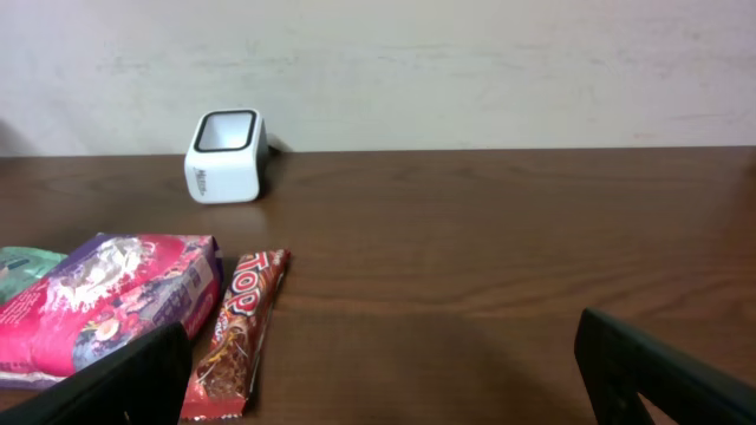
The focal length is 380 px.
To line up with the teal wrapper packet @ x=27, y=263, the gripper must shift left.
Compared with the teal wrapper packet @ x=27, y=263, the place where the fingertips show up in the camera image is lower.
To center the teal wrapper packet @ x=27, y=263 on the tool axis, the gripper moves 30.3cm to the left and 10.8cm down.
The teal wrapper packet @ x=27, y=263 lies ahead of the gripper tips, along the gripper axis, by 20.7cm.
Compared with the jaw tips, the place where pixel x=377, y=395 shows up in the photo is lower.
